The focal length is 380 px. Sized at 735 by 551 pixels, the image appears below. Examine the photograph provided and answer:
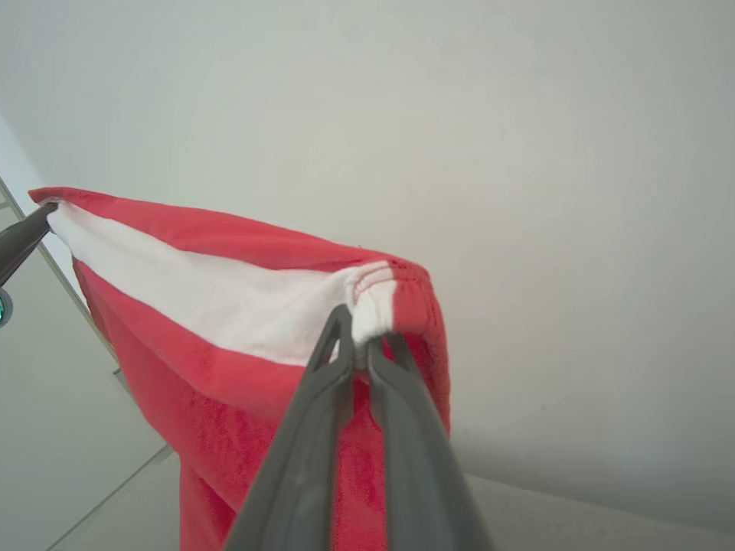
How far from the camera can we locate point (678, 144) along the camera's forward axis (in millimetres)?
295

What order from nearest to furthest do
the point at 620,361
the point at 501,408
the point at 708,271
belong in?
the point at 708,271
the point at 620,361
the point at 501,408

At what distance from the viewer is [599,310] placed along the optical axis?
0.377 m

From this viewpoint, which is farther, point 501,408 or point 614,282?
point 501,408

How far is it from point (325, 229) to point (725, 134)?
1.403 ft

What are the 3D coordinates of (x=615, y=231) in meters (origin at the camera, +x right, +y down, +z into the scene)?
(0.229, -0.041, 0.345)

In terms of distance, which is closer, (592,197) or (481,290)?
(592,197)

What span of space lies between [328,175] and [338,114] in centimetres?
7.7

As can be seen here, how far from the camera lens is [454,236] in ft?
1.445

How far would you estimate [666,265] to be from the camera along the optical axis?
330mm

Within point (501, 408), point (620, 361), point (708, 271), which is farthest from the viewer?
point (501, 408)

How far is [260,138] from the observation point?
54.5 centimetres

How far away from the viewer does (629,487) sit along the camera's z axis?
426 millimetres

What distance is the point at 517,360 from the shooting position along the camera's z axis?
454mm

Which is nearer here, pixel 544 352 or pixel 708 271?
pixel 708 271

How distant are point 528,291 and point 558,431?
0.640 ft

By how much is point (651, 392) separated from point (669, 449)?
0.076 m

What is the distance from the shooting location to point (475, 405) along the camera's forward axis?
20.39 inches

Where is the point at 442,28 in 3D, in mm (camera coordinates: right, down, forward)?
(70, -229, 363)

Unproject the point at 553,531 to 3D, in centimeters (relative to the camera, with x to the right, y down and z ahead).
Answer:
(18.0, 24.7, 33.6)

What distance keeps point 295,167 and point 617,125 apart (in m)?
0.377

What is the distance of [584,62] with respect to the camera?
0.312 metres

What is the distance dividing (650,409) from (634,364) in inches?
2.28
